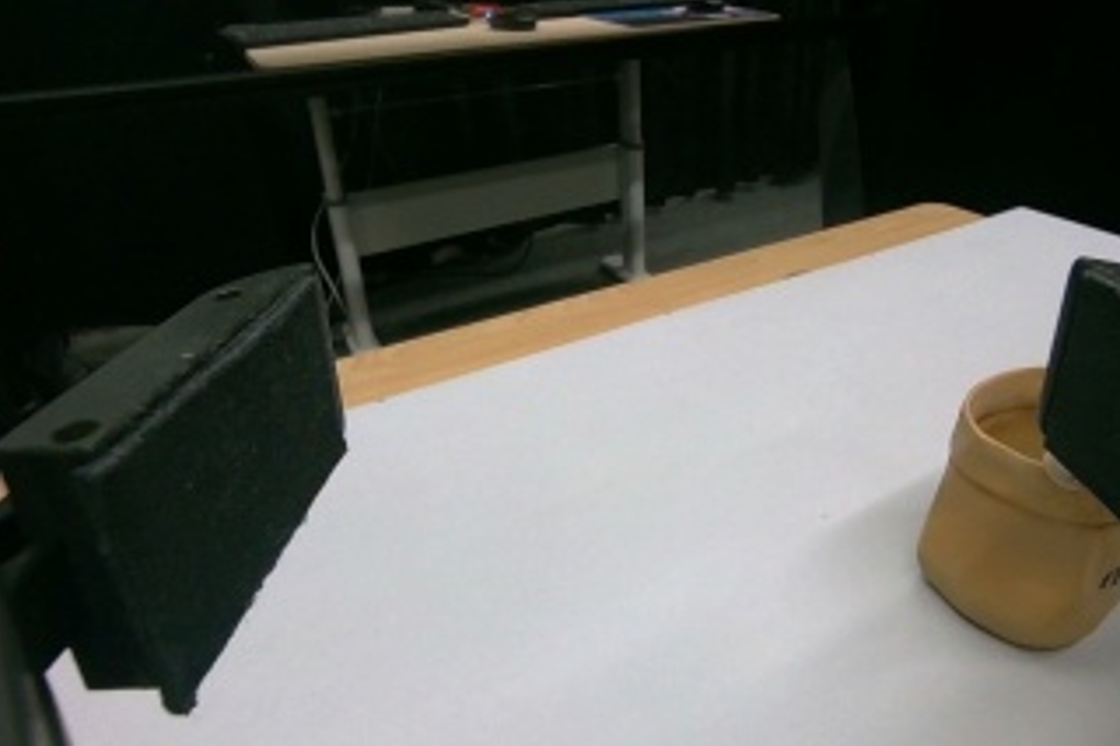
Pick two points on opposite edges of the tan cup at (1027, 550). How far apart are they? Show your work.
Physical span ≈ 8.6 cm
Endpoints: (956, 423), (1076, 637)
Apparent span = √((1076 - 956)² + (637 - 423)²) = 245 px
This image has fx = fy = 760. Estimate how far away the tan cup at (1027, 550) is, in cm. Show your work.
Distance = focal length · physical span / apparent span = 760 · 8.6 / 245 = 26.7 cm
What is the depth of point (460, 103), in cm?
209.4
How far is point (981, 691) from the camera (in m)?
0.266
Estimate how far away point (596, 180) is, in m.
2.023
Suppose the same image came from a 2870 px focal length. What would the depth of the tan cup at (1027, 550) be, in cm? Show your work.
Distance = focal length · physical span / apparent span = 2870 · 8.6 / 245 = 100.7 cm
